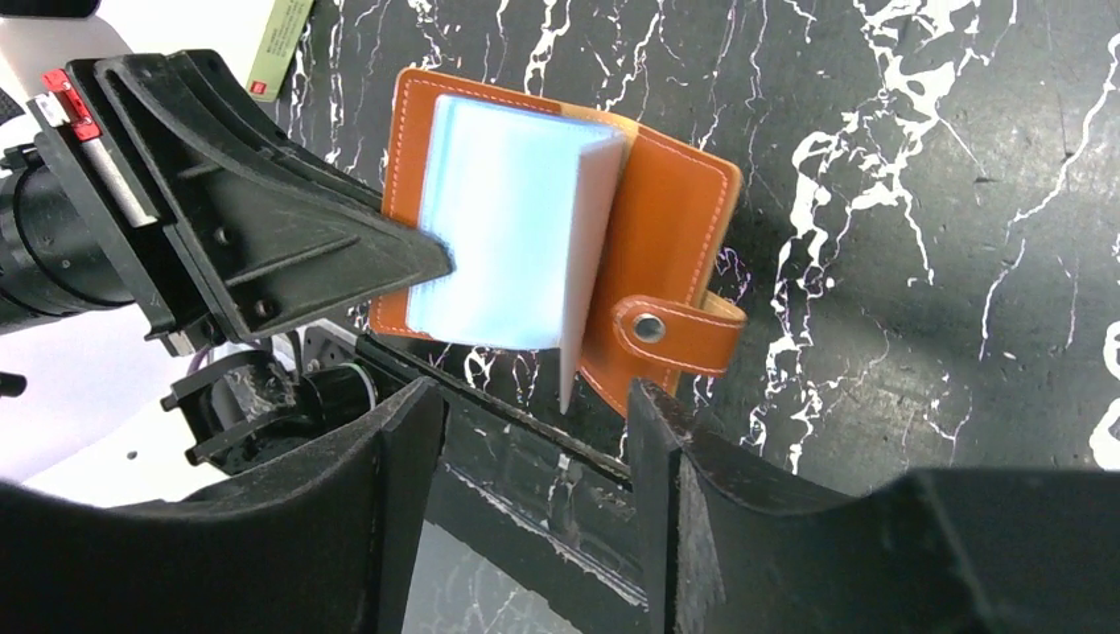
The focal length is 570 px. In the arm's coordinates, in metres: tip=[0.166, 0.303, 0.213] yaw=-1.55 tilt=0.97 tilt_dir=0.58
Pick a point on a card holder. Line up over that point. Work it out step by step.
Card holder: pixel (663, 330)
Going straight down, the gripper lands at: (769, 326)
Error right in the picture ~ 0.017 m (measured parallel to the ground, though from here the point appears left of the landing spot)
Error up in the picture ~ 0.013 m
Picture right, in the arm's axes = (cos(yaw), sin(yaw)) = (cos(-1.55), sin(-1.55)) = (0.021, -1.000)
Picture up, in the arm's axes = (-sin(yaw), cos(yaw)) = (1.000, 0.021)
Move = error right * picture right + error up * picture up = 0.017 * (0.021, -1.000) + 0.013 * (1.000, 0.021) = (0.013, -0.017) m
New position = tip + move = (0.166, 0.303) + (0.013, -0.017) = (0.179, 0.286) m
Length of the move = sqrt(0.013**2 + (-0.017)**2) = 0.021 m
Lined up already (within 0.02 m)? 0.021 >= 0.02, so no
